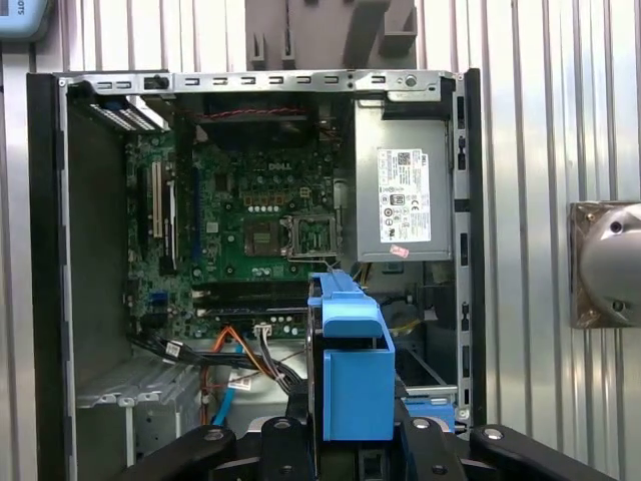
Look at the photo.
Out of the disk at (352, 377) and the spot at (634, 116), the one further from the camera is the spot at (634, 116).
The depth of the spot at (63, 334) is 0.31 m.
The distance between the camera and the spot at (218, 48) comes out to 0.49 m.
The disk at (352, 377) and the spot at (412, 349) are 0.39 m apart.
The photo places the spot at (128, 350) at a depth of 0.46 m.
